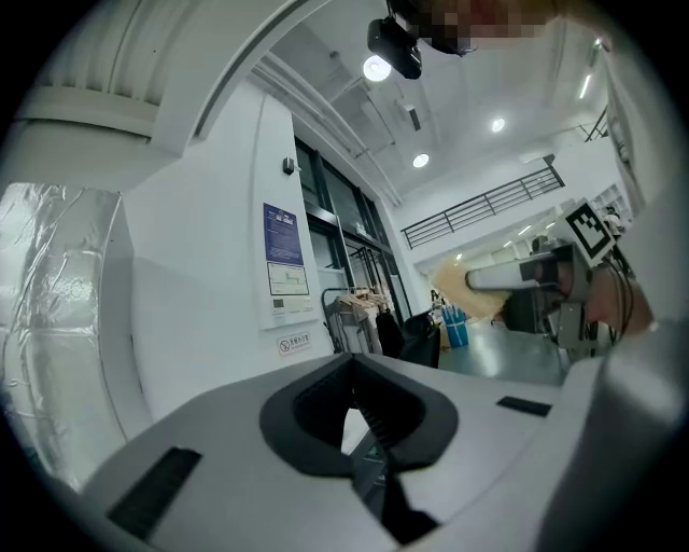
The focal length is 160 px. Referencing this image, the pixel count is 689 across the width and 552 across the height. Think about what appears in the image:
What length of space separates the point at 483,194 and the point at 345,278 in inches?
189.24

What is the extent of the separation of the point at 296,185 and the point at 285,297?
1045mm

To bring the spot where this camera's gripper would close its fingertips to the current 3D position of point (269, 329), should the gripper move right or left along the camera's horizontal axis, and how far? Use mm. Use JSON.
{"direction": "left", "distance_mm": 428}

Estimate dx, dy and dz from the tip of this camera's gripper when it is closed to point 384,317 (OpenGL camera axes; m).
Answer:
(0.479, -0.459, -1.891)

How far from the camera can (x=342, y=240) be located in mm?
2150

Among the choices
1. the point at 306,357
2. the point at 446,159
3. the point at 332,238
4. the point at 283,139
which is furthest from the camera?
the point at 446,159

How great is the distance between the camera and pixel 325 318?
1135 millimetres

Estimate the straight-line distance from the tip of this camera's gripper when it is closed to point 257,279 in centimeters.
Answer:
85.7

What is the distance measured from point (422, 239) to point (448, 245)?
0.78 metres

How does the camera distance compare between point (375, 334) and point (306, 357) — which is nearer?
point (306, 357)

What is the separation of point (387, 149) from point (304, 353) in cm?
472.8

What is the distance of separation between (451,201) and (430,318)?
471.4 cm

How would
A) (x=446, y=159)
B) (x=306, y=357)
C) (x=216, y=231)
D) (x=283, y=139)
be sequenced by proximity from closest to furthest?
(x=216, y=231) → (x=306, y=357) → (x=283, y=139) → (x=446, y=159)

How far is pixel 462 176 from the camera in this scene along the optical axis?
3.90 metres

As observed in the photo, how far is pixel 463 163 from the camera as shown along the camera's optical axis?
3.83m

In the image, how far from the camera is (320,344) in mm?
1051

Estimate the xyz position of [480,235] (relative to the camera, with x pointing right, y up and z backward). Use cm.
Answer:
(369.4, 115.0, -366.1)

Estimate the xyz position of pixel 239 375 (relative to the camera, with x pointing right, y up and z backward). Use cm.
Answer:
(-49.6, -45.7, -60.5)

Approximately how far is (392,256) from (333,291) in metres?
2.98

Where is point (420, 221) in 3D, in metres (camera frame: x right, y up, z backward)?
(2.248, 1.698, -4.559)

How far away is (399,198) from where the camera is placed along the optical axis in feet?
15.67

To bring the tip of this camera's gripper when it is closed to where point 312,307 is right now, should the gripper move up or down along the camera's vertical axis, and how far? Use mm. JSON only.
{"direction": "down", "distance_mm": 153}

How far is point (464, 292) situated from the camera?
0.542 ft

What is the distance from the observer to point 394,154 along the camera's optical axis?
3646mm

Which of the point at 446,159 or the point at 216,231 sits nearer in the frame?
the point at 216,231

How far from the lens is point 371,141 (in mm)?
3274

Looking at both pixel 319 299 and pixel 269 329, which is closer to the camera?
pixel 269 329
